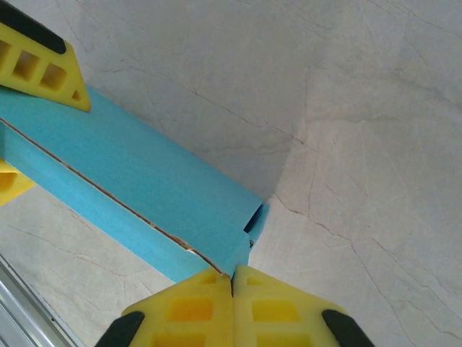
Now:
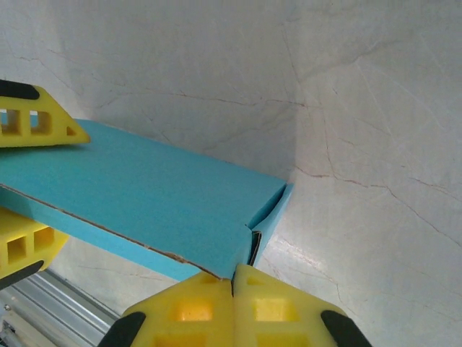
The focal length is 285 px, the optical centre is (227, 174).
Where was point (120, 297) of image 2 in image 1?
[45, 272]
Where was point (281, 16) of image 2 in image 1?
[310, 59]
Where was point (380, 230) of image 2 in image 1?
[331, 278]
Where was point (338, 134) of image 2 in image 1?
[324, 179]
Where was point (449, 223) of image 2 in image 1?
[391, 287]
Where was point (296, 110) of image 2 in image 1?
[295, 145]
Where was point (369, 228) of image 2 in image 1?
[323, 273]
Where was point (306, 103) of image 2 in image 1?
[306, 142]
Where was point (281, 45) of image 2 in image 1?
[302, 84]
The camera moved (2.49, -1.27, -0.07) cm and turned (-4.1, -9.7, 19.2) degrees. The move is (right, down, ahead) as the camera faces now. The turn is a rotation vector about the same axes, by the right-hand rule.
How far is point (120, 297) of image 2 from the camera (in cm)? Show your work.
Match in image 1: (45, 272)
Lens distortion: small
Corrected for the turn = (45, 272) rotated by (4.1, 9.7, -19.2) degrees = (143, 285)
Shift in x = 143 - 120 = 23 px
Pixels from centre = 143 - 227 = -84 px
Depth = (focal length · move right - pixels from centre · move ahead) / shift = (285 · 2.49 - (-84) · (-0.07)) / 23 = (709.65 - 5.88) / 23 = 703.77 / 23 = 30.6 cm
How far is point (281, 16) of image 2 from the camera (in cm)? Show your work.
Match in image 1: (310, 59)
Lens distortion: small
Corrected for the turn = (310, 59) rotated by (4.1, 9.7, -19.2) degrees = (317, -4)
Shift in x = 317 - 281 = 36 px
Pixels from centre = 317 - 227 = 90 px
Depth = (focal length · move right - pixels from centre · move ahead) / shift = (285 · 2.49 - 90 · (-0.07)) / 36 = (709.65 - (-6.3)) / 36 = 715.95 / 36 = 19.9 cm
